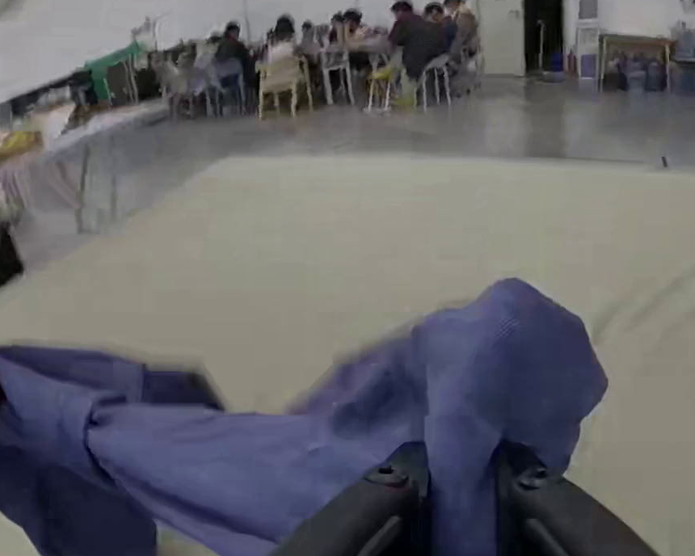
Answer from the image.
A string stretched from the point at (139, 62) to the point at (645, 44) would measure 826 cm.
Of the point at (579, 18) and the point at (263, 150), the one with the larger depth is the point at (579, 18).
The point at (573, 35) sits 537 cm from the camera.
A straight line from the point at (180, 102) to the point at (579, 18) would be 608 cm long.
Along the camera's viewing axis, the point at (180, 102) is 675 cm out.
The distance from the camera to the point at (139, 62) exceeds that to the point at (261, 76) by 206 cm.
